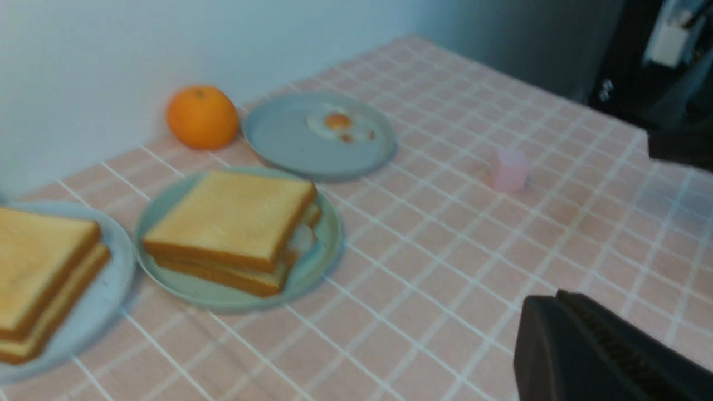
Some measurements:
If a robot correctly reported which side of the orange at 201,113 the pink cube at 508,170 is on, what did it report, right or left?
Right
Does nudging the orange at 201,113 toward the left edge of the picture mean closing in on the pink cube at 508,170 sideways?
No
